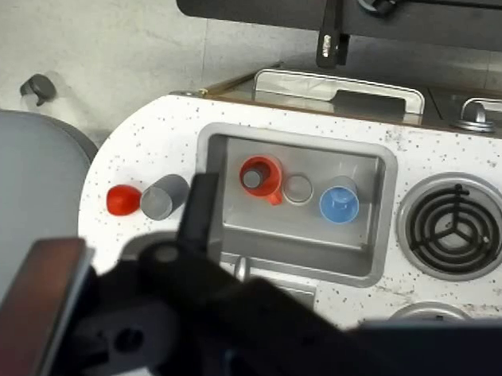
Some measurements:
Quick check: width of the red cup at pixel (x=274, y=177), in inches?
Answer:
2.2 in.
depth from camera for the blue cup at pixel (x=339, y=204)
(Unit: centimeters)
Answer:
71.0 cm.
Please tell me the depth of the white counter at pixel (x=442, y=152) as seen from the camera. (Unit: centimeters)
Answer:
68.0 cm.
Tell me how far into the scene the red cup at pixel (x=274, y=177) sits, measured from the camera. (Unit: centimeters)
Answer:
74.7 cm.
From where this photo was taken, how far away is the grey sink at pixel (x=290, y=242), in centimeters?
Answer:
79.7 cm.
